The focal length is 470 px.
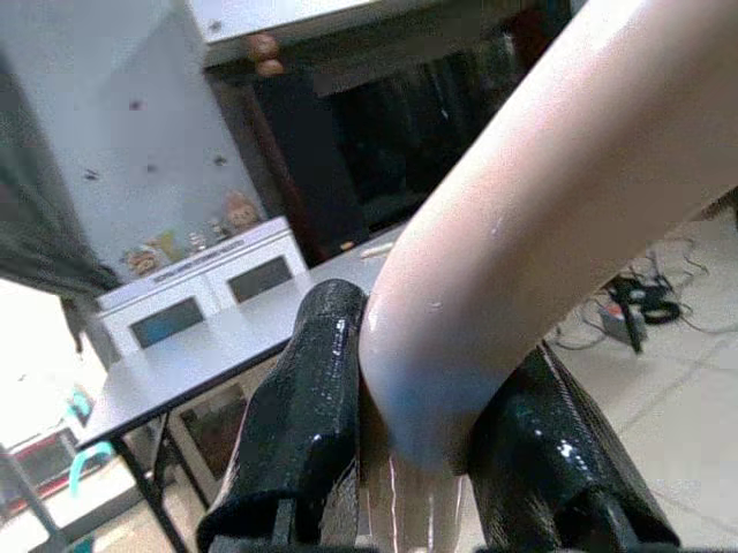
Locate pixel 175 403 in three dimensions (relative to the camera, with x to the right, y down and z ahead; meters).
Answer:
(-0.390, 0.267, 0.952)

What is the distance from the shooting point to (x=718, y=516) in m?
0.930

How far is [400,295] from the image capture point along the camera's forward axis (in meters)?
0.061

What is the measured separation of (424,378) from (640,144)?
47mm

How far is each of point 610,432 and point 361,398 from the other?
0.110 feet

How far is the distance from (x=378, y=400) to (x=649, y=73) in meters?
0.060

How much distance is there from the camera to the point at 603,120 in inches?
2.71

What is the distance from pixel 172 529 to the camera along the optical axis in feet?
3.229

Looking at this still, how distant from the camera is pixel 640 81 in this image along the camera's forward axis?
66mm

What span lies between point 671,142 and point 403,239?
0.140 ft

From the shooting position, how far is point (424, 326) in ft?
0.195

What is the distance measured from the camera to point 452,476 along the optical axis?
7.4 cm

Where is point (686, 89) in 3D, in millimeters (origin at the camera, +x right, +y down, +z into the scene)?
(44, -26, 65)

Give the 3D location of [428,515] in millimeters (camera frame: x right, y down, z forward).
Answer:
(10, 42, 81)

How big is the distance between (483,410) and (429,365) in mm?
13

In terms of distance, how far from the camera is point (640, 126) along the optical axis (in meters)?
0.068

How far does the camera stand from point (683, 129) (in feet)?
0.221

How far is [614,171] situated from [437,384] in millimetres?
42
